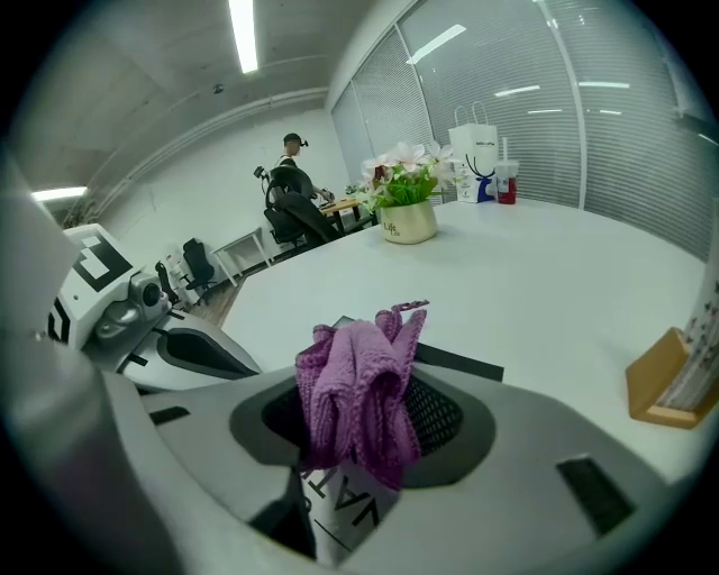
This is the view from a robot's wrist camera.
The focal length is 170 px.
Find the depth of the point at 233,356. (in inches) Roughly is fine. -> 4in
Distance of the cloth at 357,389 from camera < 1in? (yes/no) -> no
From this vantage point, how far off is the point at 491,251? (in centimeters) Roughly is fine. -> 24cm
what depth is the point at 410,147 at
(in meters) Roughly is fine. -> 0.24m
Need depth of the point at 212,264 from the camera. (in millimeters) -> 2876mm
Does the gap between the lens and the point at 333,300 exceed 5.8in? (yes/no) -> yes
